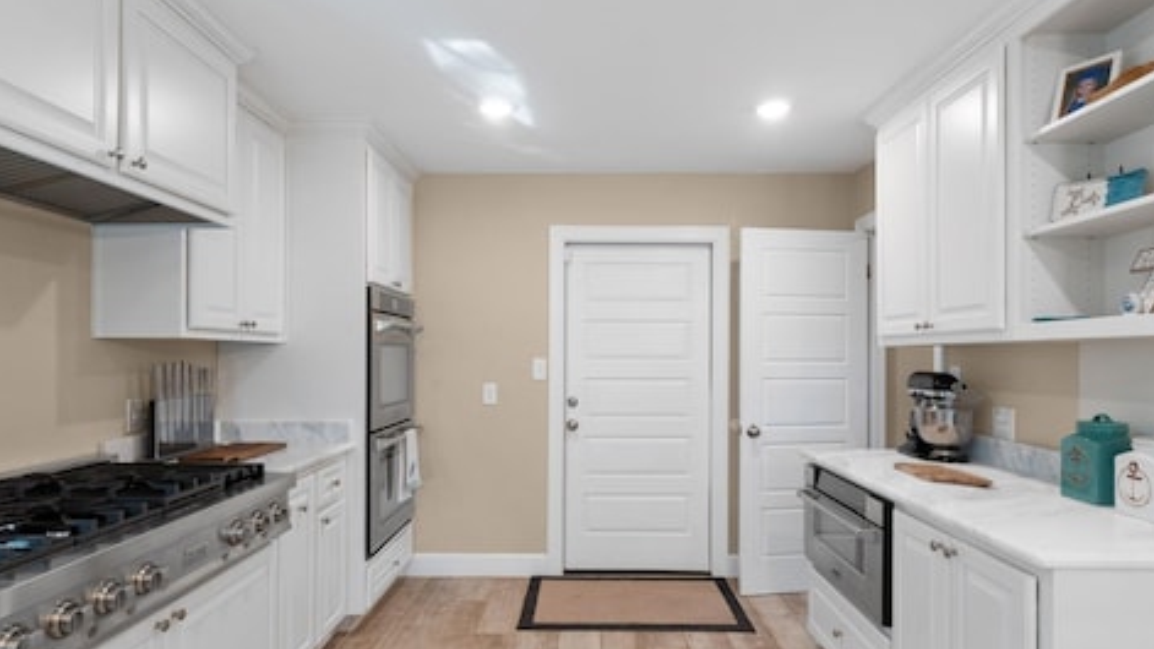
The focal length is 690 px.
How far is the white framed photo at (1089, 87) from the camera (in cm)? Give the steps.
Edge pixels: (1051, 118), (1122, 53)
Real span ≈ 28.6 cm
Apparent span = √((1122 − 1051)² + (118 − 53)²) = 96 px
Depth = focal length × real span / apparent span = 690 × 28.6 / 96 = 205.6 cm
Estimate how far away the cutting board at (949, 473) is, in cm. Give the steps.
Edge pixels: (894, 466), (992, 483)
Real span ≈ 35.8 cm
Apparent span = √((992 − 894)² + (483 − 466)²) = 99 px
Depth = focal length × real span / apparent span = 690 × 35.8 / 99 = 249.5 cm
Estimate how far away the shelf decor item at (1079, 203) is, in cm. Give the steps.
Edge pixels: (1050, 205), (1108, 189)
Real span ≈ 18.1 cm
Apparent span = √((1108 − 1050)² + (205 − 189)²) = 60 px
Depth = focal length × real span / apparent span = 690 × 18.1 / 60 = 208.2 cm
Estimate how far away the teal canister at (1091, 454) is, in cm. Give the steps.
Edge pixels: (1100, 413), (1100, 506)
Real span ≈ 27.2 cm
Apparent span = 506 − 413 = 93 px
Depth = focal length × real span / apparent span = 690 × 27.2 / 93 = 201.8 cm
